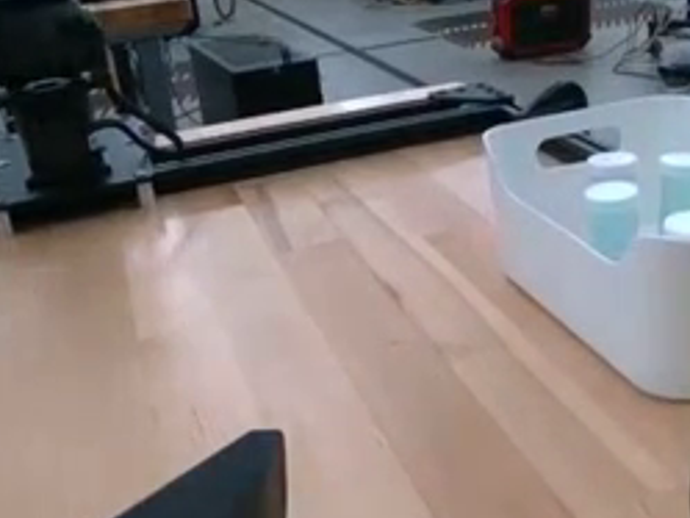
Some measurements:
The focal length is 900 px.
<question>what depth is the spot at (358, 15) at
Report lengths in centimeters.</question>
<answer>420.7</answer>
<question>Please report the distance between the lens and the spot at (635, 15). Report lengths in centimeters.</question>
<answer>381.4</answer>
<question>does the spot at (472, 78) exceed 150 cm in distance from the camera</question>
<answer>Yes</answer>
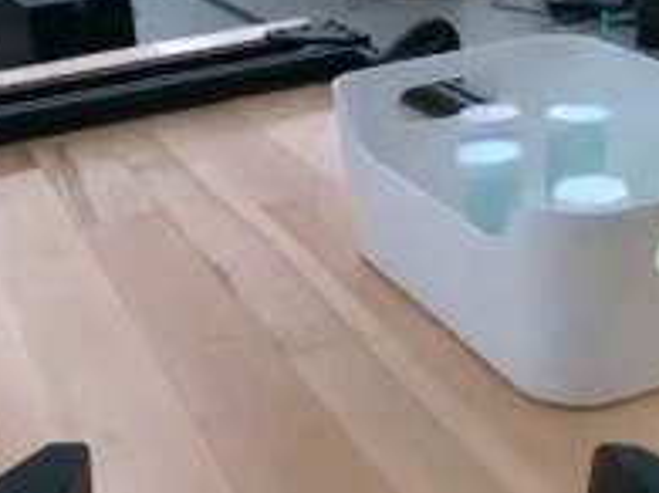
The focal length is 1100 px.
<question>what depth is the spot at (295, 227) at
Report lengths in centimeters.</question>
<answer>57.0</answer>
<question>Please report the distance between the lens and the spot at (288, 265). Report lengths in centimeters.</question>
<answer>53.2</answer>
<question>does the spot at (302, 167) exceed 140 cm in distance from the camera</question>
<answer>No</answer>
